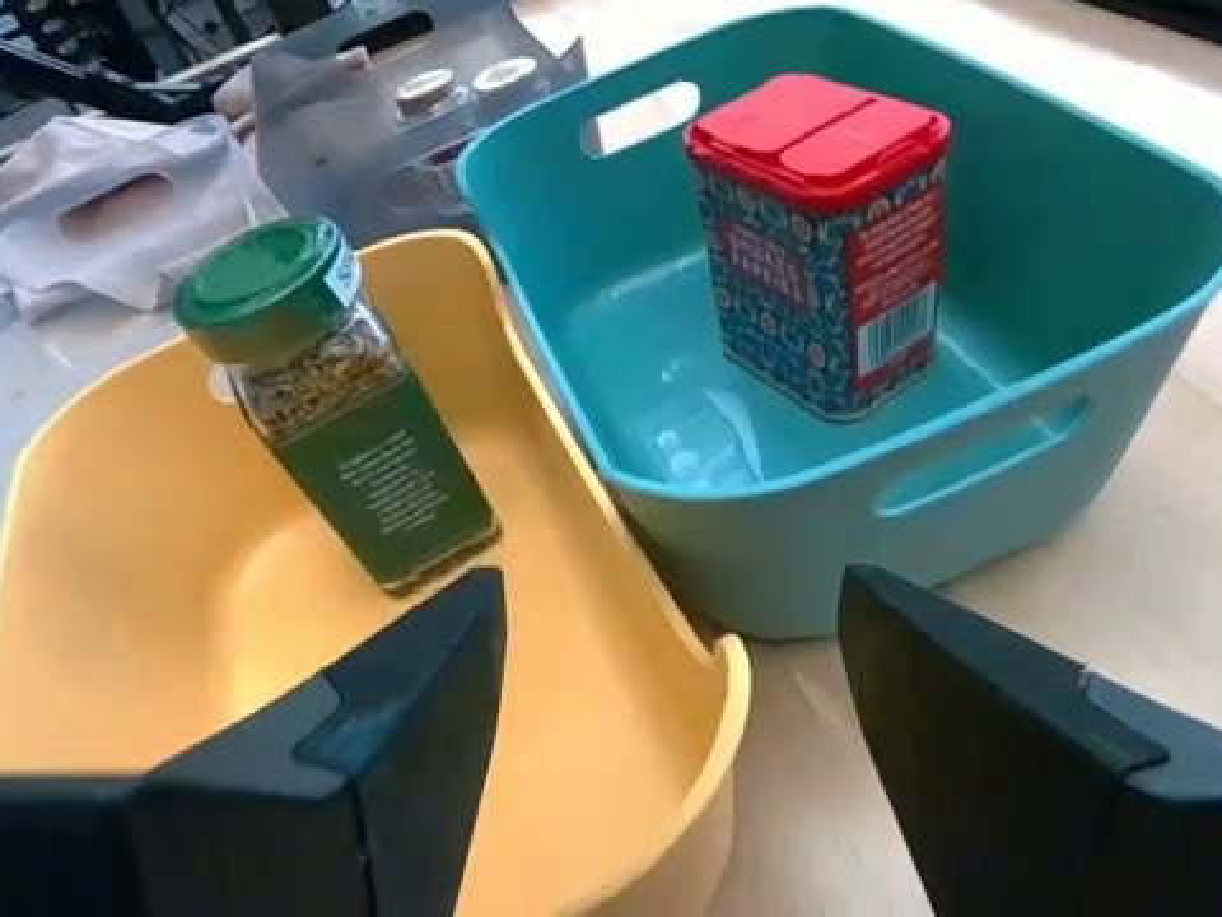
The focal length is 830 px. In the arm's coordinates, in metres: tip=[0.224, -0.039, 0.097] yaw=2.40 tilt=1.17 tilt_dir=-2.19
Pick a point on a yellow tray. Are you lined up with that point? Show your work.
Yellow tray: at (179, 587)
Going straight down, the gripper lands at: (711, 697)
Gap right in the image ≈ -0.177 m
Gap up in the image ≈ 0.097 m
Image right, in the arm's axes = (cos(yaw), sin(yaw)) = (cos(2.40), sin(2.40)) = (-0.737, 0.675)
Image up, in the arm's axes = (-sin(yaw), cos(yaw)) = (-0.675, -0.737)
Move = gap right · image right + gap up · image up = -0.177 · (-0.737, 0.675) + 0.097 · (-0.675, -0.737) = (0.065, -0.191) m
Goal = tip + move = (0.224, -0.039) + (0.065, -0.191) = (0.289, -0.230) m
Length of the move = √(0.065² + (-0.191)²) = 0.202 m
Lined up (within 0.02 m)? 0.202 ≥ 0.02, so no
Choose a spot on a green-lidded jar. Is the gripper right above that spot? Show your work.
Green-lidded jar: at (271, 306)
Going straight down, the gripper lands at: (711, 697)
Gap right in the image ≈ -0.086 m
Gap up in the image ≈ 0.094 m
Image right, in the arm's axes = (cos(yaw), sin(yaw)) = (cos(2.40), sin(2.40)) = (-0.737, 0.675)
Image up, in the arm's axes = (-sin(yaw), cos(yaw)) = (-0.675, -0.737)
Move = gap right · image right + gap up · image up = -0.086 · (-0.737, 0.675) + 0.094 · (-0.675, -0.737) = (0.000, -0.127) m
Goal = tip + move = (0.224, -0.039) + (0.000, -0.127) = (0.224, -0.166) m
Length of the move = √(0.000² + (-0.127)²) = 0.127 m
Lined up (within 0.02 m)? 0.127 ≥ 0.02, so no
